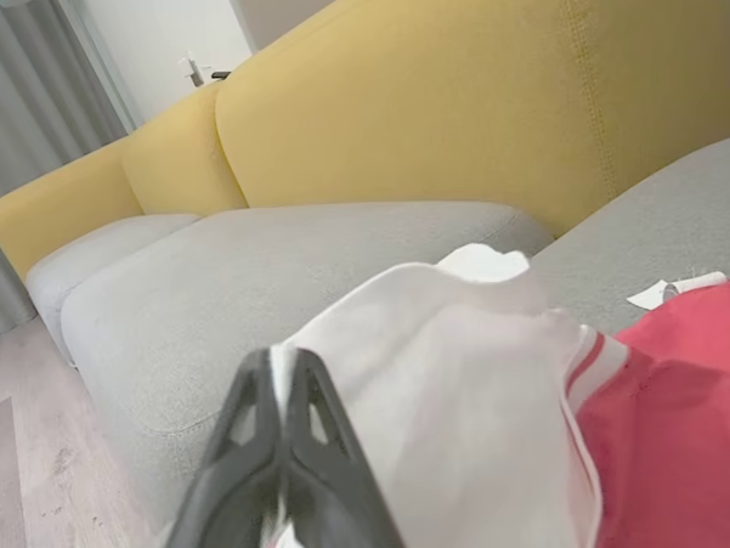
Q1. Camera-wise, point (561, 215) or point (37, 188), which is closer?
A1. point (561, 215)

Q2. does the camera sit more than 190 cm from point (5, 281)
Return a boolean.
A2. true

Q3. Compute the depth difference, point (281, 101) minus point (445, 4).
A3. around 44 cm

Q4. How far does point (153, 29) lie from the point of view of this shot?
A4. around 237 cm

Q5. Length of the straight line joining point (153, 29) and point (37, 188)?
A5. around 89 cm

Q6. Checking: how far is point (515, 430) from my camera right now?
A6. around 14 cm

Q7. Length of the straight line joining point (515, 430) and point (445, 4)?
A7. around 78 cm

